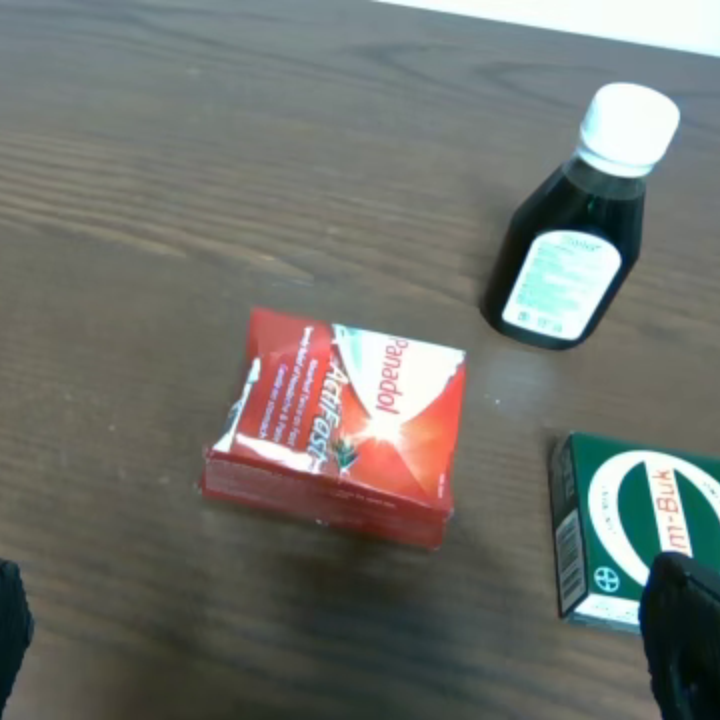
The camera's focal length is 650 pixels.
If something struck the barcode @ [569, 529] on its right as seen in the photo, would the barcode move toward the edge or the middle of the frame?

the middle

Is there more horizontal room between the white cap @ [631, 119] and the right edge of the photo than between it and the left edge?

no

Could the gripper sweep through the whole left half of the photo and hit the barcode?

no

